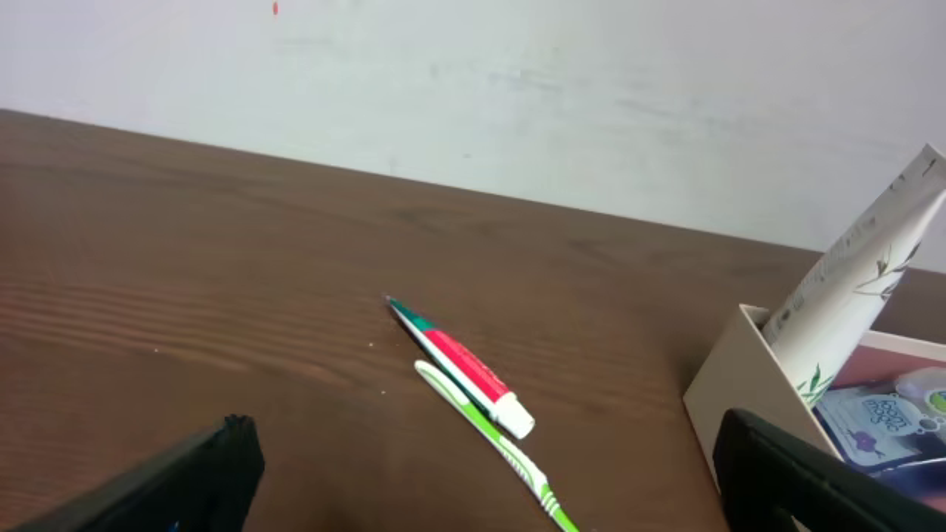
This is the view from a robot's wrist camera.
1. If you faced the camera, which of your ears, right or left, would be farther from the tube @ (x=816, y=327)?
right
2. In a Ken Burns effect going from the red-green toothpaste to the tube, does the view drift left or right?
right
